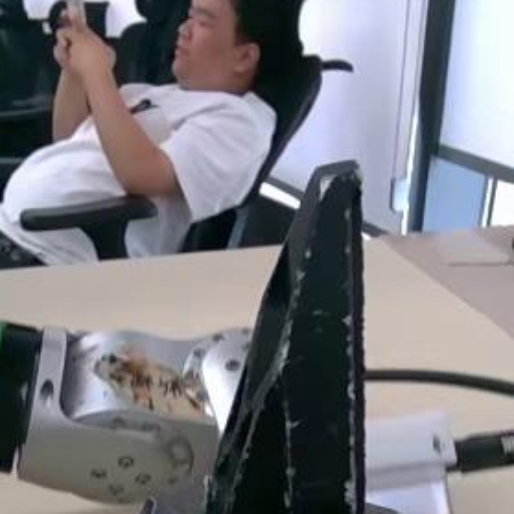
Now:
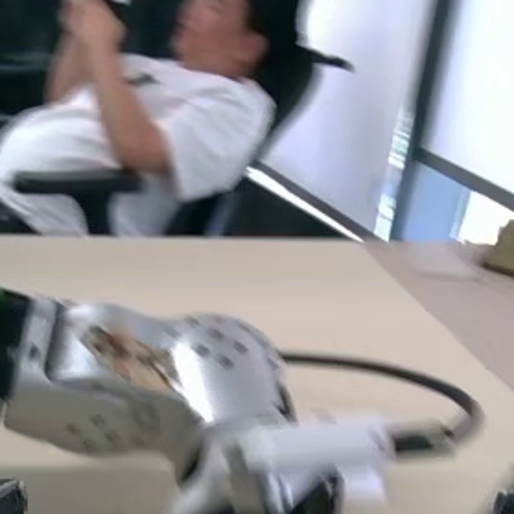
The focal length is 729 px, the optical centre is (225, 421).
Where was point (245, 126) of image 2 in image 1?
[249, 139]
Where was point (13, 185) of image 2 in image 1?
[22, 224]
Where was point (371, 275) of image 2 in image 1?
[399, 271]
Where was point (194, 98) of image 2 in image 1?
[195, 117]
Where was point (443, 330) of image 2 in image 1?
[485, 321]
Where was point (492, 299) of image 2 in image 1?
out of view
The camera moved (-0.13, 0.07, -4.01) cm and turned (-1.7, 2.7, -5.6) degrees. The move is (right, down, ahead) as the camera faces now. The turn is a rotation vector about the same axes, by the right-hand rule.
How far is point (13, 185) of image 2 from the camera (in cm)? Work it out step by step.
In image 1: (22, 224)
Lens distortion: small
Corrected for the turn = (22, 224) rotated by (1.7, -2.7, 5.6) degrees = (4, 177)
Disparity in x = 4 − 13 = -9 px, too small to triangulate
Estimated depth ≈ 118.5 cm
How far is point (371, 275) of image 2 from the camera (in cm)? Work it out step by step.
In image 1: (399, 271)
Lens distortion: small
Corrected for the turn = (399, 271) rotated by (1.7, -2.7, 5.6) degrees = (379, 266)
Disparity in y = 266 − 275 = -9 px, too small to triangulate
Estimated depth ≈ 64.6 cm
